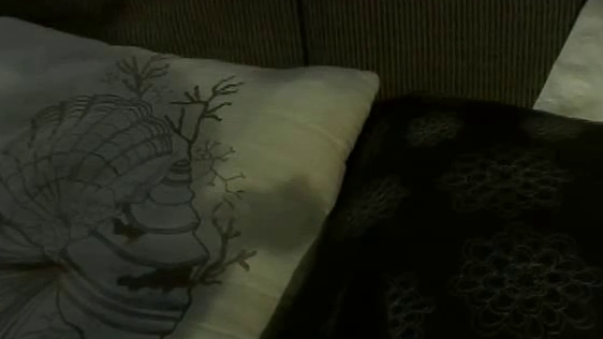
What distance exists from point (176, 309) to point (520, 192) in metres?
0.273

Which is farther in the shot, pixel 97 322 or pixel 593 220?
pixel 97 322

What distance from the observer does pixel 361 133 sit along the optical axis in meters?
0.748

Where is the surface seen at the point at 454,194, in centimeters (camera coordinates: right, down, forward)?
(11.3, 1.9, 57.8)

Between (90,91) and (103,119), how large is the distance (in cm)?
4.8

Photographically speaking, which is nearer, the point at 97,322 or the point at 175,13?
the point at 97,322

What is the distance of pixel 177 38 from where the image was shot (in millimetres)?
811

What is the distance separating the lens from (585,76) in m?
0.690

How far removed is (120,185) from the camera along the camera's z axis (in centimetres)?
69.1

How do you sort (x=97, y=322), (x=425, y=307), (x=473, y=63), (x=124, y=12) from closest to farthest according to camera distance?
(x=425, y=307) → (x=97, y=322) → (x=473, y=63) → (x=124, y=12)

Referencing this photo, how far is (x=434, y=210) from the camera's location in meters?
0.569

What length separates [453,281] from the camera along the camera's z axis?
0.508 m

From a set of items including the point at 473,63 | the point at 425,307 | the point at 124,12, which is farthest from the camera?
the point at 124,12

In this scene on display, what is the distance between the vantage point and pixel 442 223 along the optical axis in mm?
554

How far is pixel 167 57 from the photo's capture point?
0.794 m

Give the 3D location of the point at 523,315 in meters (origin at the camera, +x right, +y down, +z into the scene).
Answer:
(0.137, 0.092, 0.474)

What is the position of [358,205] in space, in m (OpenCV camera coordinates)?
(0.046, 0.029, 0.628)

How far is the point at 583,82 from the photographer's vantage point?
692 mm

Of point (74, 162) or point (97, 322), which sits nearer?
point (97, 322)

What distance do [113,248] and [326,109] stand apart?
212mm

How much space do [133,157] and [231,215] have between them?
0.360 ft

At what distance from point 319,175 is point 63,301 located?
221mm

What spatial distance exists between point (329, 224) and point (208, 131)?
14.2 cm
